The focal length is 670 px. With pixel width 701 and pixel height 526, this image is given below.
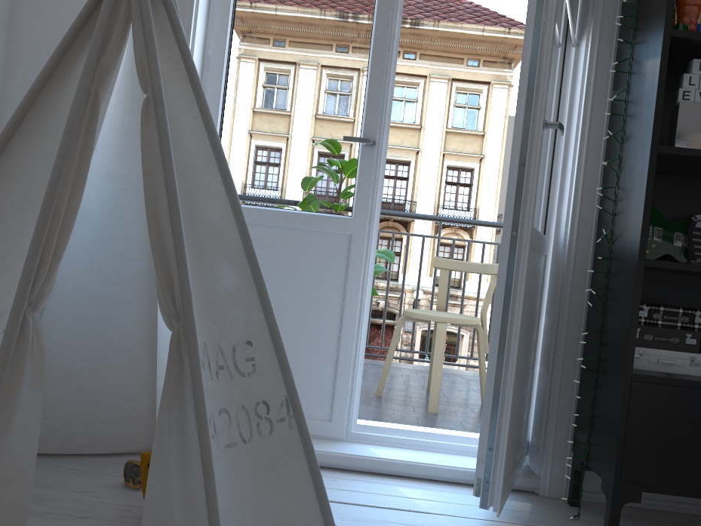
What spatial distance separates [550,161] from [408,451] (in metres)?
1.07

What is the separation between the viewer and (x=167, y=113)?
1.48 metres

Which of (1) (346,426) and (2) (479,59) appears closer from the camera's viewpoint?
(1) (346,426)

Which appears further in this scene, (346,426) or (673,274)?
(346,426)

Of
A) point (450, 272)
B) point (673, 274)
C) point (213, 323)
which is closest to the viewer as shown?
point (213, 323)

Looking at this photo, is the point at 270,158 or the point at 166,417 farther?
the point at 270,158

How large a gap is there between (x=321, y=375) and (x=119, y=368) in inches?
27.0

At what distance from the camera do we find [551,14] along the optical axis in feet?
5.65

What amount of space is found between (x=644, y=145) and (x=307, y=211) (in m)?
1.08

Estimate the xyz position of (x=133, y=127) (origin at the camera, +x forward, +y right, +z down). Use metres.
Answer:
(1.66, -0.54, -0.34)

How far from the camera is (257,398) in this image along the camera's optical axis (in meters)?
1.47

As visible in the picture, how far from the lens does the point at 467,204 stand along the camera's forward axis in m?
24.7

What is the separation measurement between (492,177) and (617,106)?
75.3ft

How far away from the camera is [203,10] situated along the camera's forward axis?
2.23 m

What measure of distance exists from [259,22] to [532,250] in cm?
123

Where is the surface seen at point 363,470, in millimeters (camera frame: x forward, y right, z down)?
(2173, 41, 673)

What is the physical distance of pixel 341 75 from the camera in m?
2.31

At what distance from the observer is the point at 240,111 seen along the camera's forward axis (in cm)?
232

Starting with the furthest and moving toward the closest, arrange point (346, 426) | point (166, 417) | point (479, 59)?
point (479, 59)
point (346, 426)
point (166, 417)

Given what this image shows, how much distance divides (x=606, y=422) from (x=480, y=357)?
1.45 m

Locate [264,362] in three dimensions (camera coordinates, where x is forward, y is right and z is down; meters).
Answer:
(1.51, -0.19, 0.22)

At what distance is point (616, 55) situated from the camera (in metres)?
2.10

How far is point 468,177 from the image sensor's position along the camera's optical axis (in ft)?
80.9
